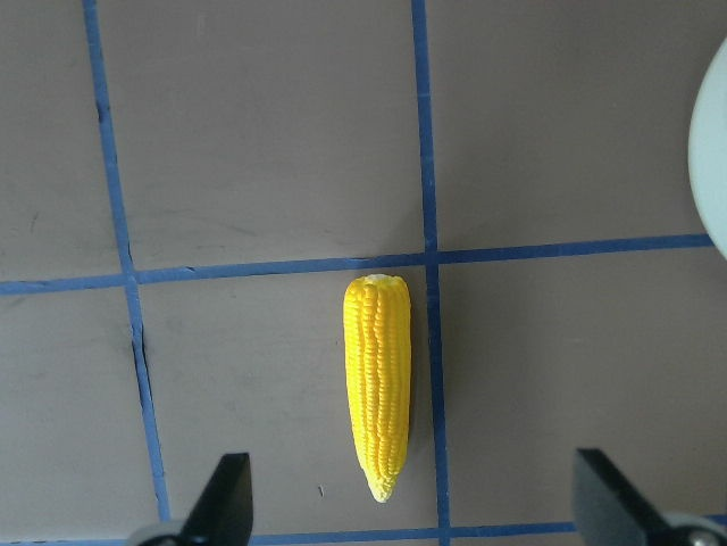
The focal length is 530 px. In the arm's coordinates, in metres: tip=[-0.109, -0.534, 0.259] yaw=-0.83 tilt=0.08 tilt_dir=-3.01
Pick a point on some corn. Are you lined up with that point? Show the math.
Corn: pixel (377, 315)
Where the gripper would land: (398, 304)
Offset right in the image ~ -0.015 m
Offset up in the image ~ -0.007 m
Image right, in the arm's axes = (cos(yaw), sin(yaw)) = (cos(-0.83), sin(-0.83)) = (0.675, -0.738)
Image up, in the arm's axes = (-sin(yaw), cos(yaw)) = (0.738, 0.675)
Move = offset right * image right + offset up * image up = -0.015 * (0.675, -0.738) + (-0.007) * (0.738, 0.675) = (-0.015, 0.006) m
New position = tip + move = (-0.109, -0.534) + (-0.015, 0.006) = (-0.124, -0.528) m
Distance to move = sqrt((-0.015)**2 + 0.006**2) = 0.016 m
Lined up (within 0.02 m)? 0.016 < 0.02, so yes
